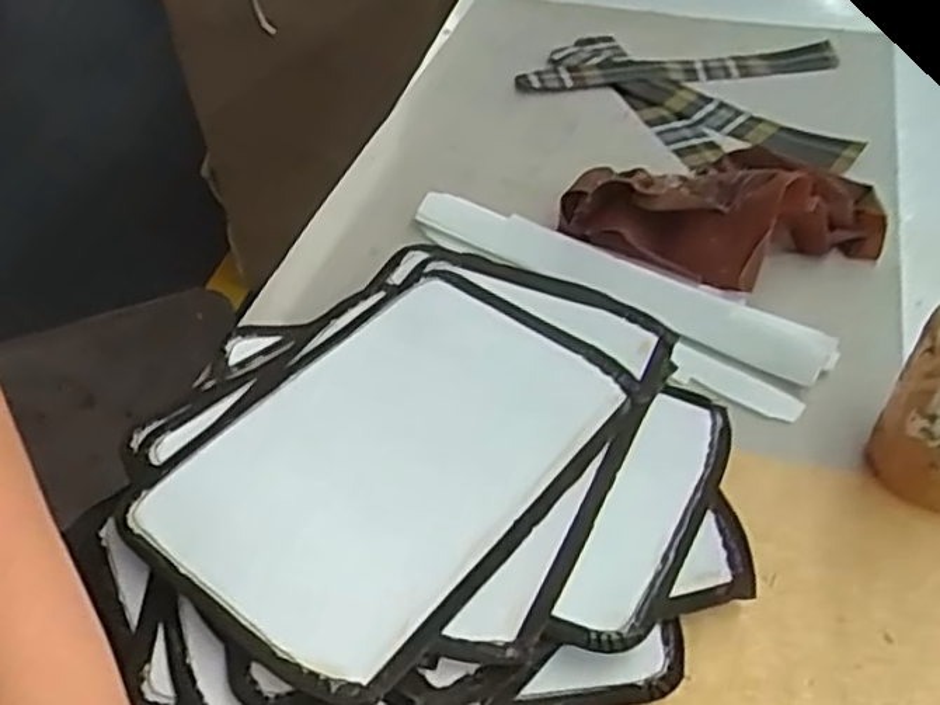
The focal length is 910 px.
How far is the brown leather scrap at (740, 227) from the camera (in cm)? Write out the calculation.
Opposite edges: (557, 229), (871, 190)
Real span ≈ 18.9 cm
Apparent span = √((871 − 557)² + (229 − 190)²) = 316 px
Depth = focal length × real span ÷ apparent span = 910 × 18.9 ÷ 316 = 54.4 cm
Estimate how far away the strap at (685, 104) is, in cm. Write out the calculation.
Opposite edges: (515, 79), (866, 144)
Real span ≈ 27.3 cm
Apparent span = √((866 − 515)² + (144 − 79)²) = 357 px
Depth = focal length × real span ÷ apparent span = 910 × 27.3 ÷ 357 = 69.6 cm
